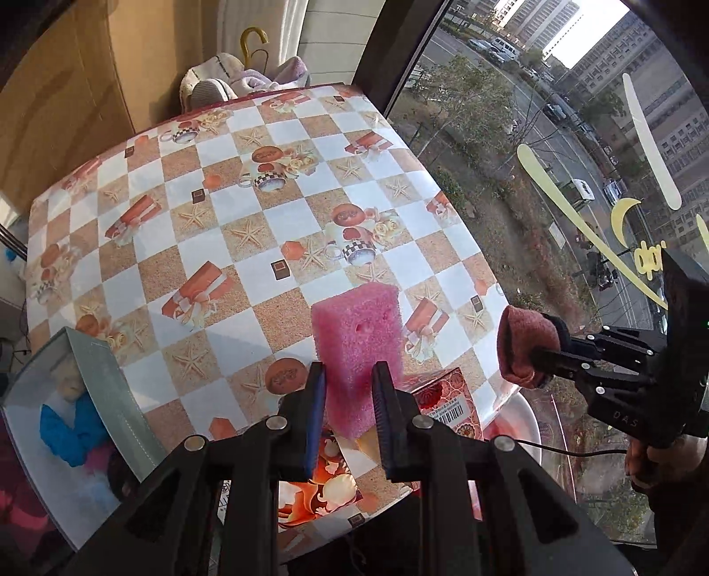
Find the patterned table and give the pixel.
(248, 212)
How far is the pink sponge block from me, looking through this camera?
I'd say 11.9 cm.
